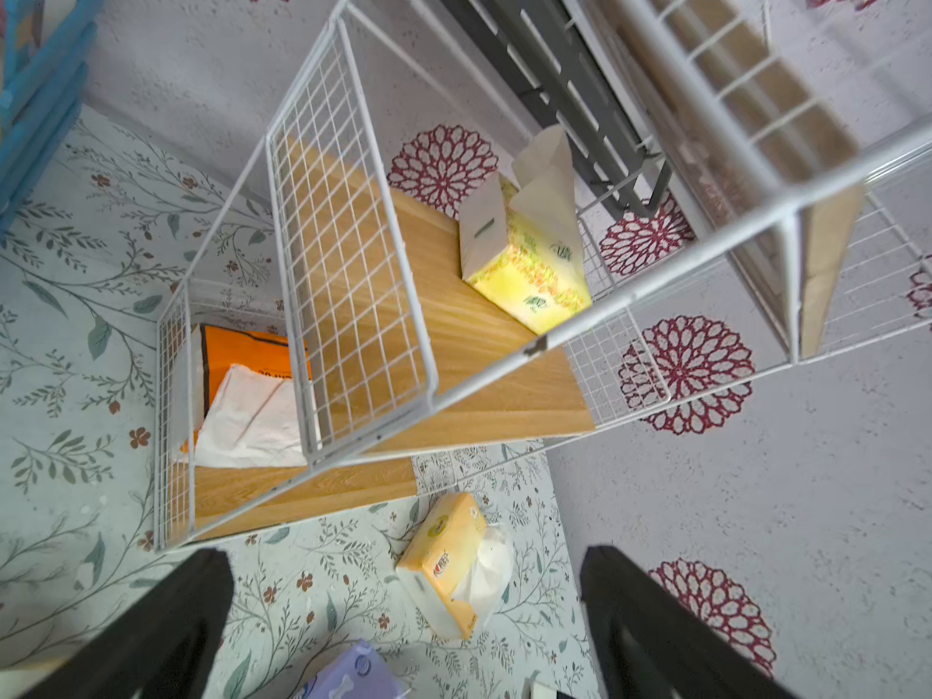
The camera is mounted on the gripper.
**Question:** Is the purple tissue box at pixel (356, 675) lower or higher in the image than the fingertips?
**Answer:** Lower

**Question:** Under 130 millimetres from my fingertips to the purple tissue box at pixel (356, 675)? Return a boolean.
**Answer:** False

